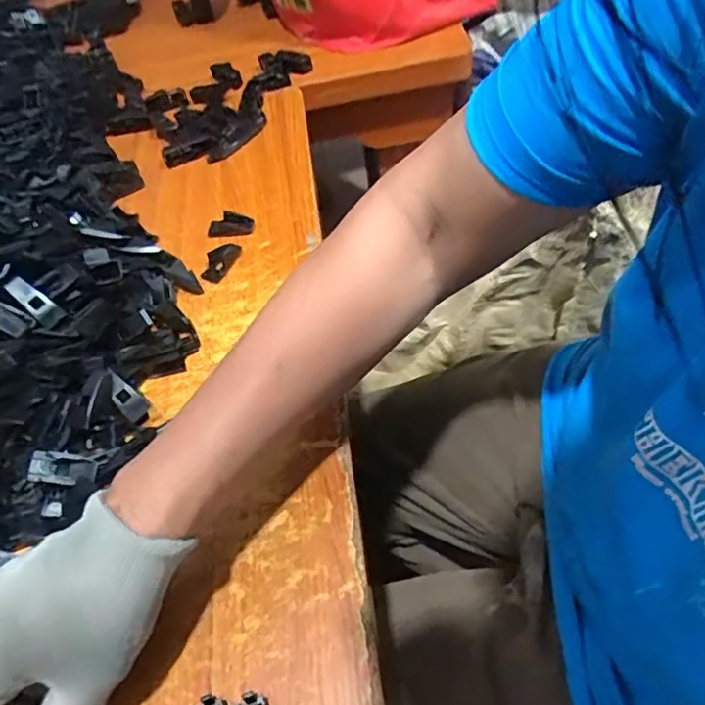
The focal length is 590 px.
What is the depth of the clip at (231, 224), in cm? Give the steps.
Edge pixels: (209, 225), (254, 222)
Real span ≈ 4.1 cm
Apparent span = √((254 - 209)² + (225 - 222)²) = 45 px
Depth = focal length · real span / apparent span = 590 · 4.1 / 45 = 53.8 cm
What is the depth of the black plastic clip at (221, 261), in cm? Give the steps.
Edge pixels: (232, 243), (204, 280)
Real span ≈ 4.0 cm
Apparent span = √((232 - 204)² + (280 - 243)²) = 46 px
Depth = focal length · real span / apparent span = 590 · 4.0 / 46 = 51.3 cm
